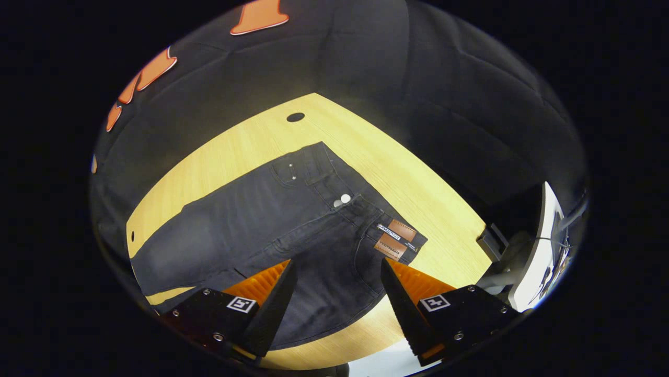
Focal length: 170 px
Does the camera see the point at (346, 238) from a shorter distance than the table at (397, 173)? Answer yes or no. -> Yes
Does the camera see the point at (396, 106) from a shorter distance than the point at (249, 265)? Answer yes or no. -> No
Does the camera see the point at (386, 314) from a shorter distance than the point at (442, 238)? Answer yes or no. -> Yes
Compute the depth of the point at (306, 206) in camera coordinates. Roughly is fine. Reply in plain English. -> I'd estimate 260 millimetres.
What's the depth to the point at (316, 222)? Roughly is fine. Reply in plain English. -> Close to 243 millimetres.
